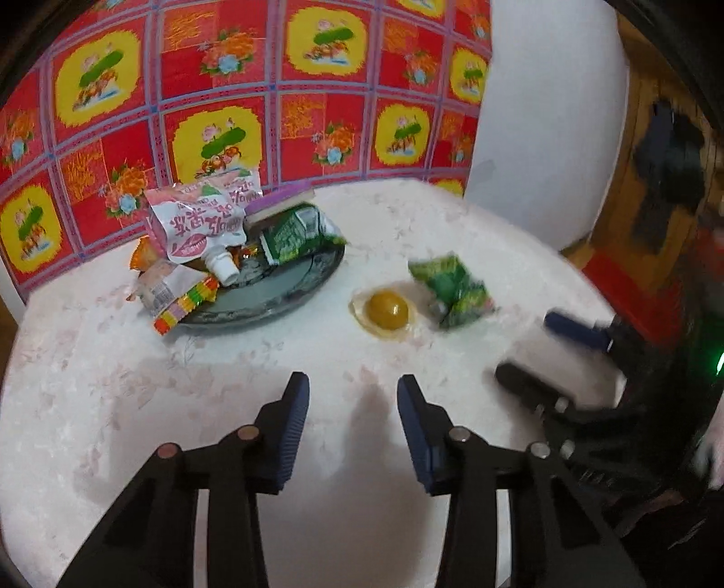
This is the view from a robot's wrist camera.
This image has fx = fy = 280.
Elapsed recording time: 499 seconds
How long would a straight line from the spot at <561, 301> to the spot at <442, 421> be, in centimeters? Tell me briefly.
~21.8 centimetres

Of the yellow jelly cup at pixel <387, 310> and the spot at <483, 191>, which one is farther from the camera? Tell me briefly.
My answer is the spot at <483, 191>.

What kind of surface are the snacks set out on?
A pale table with a faint floral pattern

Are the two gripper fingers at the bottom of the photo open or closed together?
Open

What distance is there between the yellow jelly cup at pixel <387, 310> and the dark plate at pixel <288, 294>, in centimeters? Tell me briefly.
approx 6.6 centimetres

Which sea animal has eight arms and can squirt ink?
An octopus

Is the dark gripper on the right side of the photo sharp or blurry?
Blurry

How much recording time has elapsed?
The elapsed recording time is 499 seconds.

